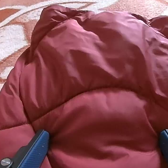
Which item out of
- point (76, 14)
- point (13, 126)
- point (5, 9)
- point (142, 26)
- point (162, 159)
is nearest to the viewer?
point (162, 159)

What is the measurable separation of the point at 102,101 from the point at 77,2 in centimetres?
39.3

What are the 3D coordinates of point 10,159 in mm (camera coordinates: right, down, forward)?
(-46, 44, 71)

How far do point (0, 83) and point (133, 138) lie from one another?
0.805 feet

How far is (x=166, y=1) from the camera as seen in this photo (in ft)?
1.28

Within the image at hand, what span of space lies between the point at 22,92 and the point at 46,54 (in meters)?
0.04

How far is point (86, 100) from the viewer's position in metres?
0.11

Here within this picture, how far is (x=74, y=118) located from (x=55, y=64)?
50mm

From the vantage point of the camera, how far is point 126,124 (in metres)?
0.10

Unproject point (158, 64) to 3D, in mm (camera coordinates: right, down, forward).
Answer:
(63, -18, 113)

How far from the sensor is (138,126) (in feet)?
0.32

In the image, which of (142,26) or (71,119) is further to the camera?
(142,26)

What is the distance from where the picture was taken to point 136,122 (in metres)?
0.10

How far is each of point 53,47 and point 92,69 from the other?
0.153 feet

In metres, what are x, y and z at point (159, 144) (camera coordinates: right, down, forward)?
(0.057, 0.047, 0.095)

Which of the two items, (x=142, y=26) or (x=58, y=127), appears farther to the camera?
(x=142, y=26)

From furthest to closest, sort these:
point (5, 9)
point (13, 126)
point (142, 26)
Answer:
1. point (5, 9)
2. point (142, 26)
3. point (13, 126)

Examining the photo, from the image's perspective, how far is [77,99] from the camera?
11.0 cm

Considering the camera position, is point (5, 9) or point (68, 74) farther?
point (5, 9)

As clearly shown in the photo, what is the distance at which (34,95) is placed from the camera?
117mm

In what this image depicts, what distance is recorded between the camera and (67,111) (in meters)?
0.11

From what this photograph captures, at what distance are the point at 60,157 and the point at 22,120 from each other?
0.139 ft

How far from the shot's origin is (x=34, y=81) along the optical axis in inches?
4.89
